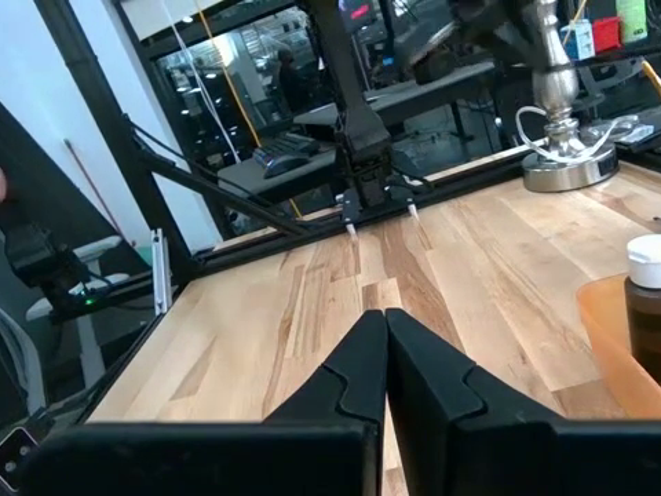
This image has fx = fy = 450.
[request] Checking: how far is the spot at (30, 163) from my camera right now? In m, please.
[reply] 2.613 m
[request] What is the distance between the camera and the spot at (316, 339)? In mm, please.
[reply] 478 mm
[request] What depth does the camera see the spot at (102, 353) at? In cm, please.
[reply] 129.0 cm
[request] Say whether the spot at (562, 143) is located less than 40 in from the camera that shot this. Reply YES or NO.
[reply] YES
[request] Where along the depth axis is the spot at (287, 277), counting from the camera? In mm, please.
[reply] 670 mm
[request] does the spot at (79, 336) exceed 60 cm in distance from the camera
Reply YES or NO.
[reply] YES
